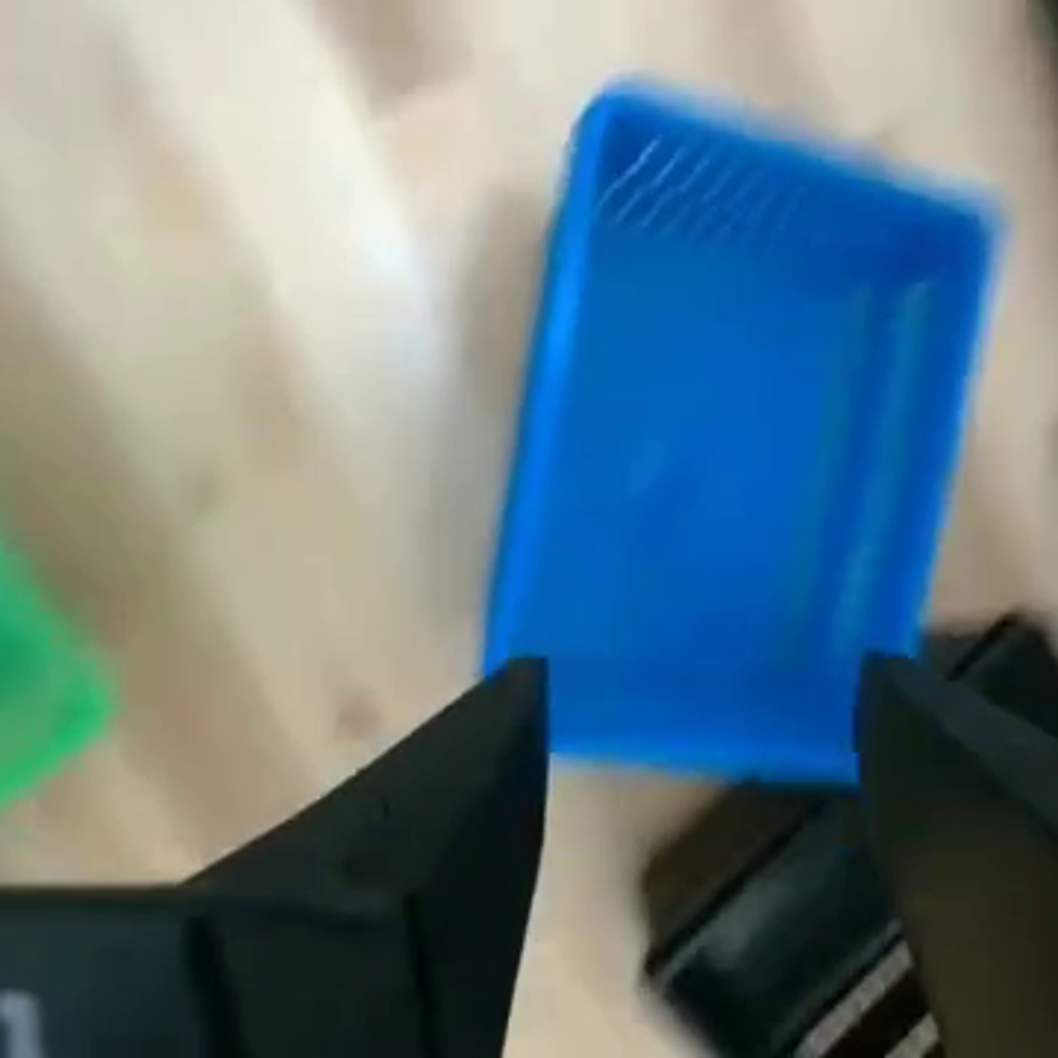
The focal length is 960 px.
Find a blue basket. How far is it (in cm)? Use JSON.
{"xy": [762, 307], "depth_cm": 28.6}
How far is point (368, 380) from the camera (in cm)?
26.2
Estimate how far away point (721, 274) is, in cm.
28.1
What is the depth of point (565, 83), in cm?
26.7
